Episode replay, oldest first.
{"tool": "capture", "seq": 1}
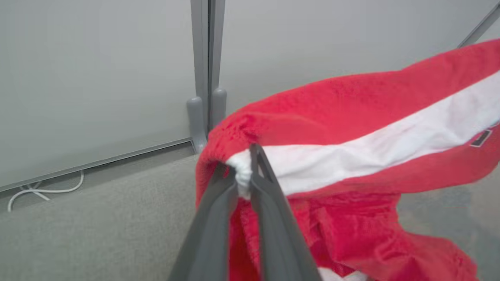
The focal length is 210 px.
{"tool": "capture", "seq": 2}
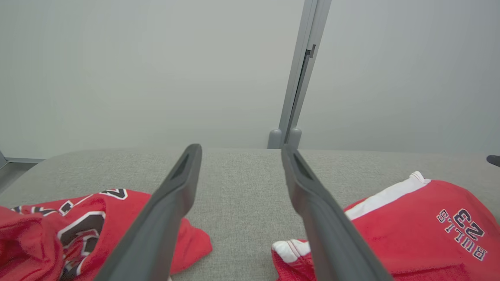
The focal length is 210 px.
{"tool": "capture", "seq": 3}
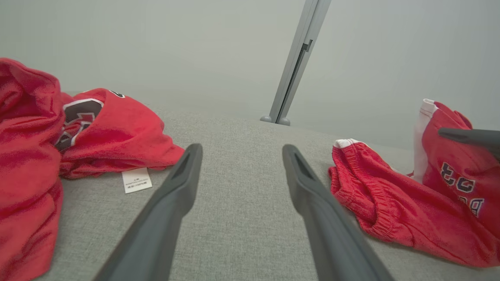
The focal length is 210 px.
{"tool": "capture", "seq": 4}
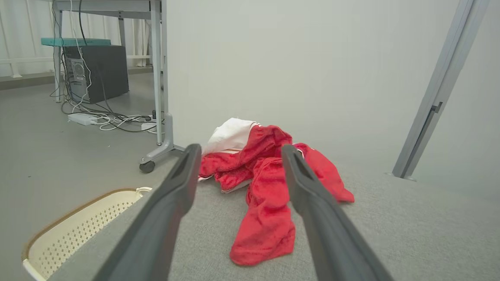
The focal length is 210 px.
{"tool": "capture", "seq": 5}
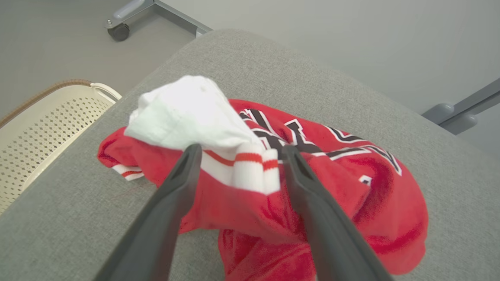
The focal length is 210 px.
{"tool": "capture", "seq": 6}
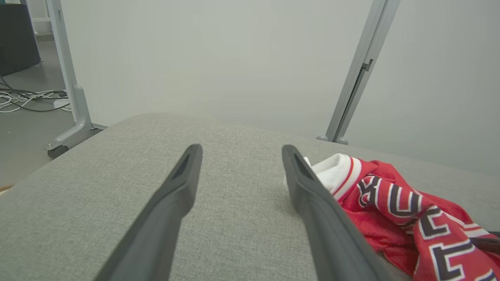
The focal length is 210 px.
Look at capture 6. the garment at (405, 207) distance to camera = 18.3 centimetres
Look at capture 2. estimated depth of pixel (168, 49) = 52.4 centimetres
